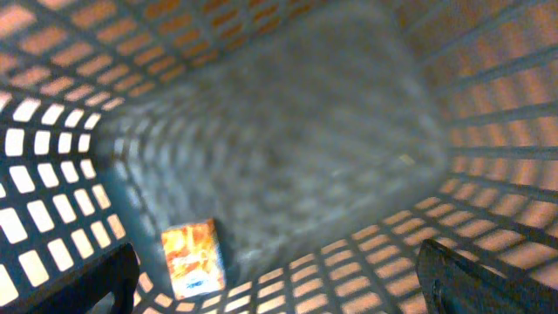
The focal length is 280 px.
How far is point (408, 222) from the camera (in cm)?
26.9
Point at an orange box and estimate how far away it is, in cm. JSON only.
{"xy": [190, 244], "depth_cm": 29.4}
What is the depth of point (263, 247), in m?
0.32
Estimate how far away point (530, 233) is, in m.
0.18
